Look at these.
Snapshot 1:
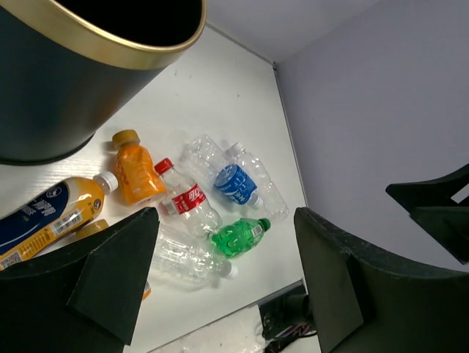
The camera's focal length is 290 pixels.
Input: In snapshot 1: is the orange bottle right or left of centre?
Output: left
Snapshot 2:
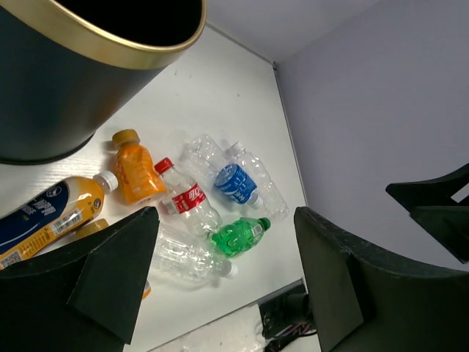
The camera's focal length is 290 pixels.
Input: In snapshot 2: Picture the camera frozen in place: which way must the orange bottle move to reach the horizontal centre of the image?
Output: right
